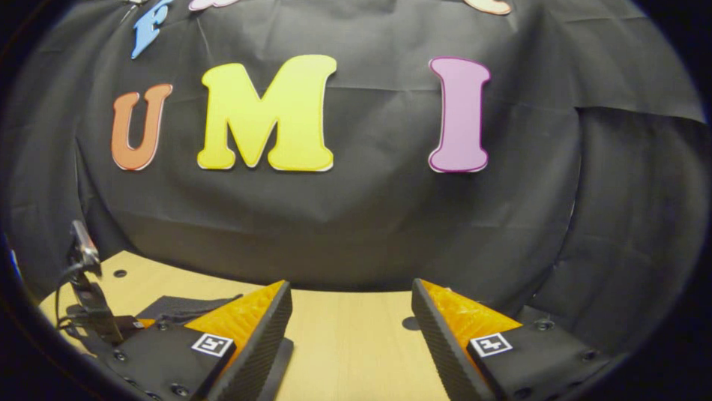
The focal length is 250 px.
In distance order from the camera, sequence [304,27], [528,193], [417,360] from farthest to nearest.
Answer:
[528,193] → [304,27] → [417,360]

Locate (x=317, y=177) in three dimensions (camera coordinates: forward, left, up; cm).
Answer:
(53.2, 8.7, 5.9)

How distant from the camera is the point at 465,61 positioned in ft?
1.46

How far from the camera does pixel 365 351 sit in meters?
0.39

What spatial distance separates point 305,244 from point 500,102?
661 mm

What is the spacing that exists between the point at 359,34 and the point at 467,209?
1.936ft

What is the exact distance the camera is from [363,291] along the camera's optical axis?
658 mm

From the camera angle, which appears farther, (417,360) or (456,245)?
(456,245)

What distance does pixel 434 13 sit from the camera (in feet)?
1.51

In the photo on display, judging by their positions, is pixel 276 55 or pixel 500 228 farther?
pixel 500 228

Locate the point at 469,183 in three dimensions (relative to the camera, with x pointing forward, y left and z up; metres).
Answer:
(0.559, -0.287, 0.046)

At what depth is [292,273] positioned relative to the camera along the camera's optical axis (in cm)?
62.8

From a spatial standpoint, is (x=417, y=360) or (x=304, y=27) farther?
(x=304, y=27)

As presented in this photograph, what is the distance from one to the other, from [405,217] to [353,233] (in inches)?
5.25

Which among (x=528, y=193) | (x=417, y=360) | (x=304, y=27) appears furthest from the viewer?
(x=528, y=193)

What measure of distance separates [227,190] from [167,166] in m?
0.23

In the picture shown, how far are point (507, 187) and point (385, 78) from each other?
0.46m

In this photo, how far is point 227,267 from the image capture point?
2.000 feet

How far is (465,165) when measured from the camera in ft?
1.74

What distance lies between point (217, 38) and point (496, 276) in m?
1.21

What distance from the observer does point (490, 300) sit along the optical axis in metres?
0.69

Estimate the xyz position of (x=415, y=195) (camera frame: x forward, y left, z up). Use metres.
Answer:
(0.557, -0.141, 0.013)

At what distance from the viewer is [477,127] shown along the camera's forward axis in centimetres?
50.1
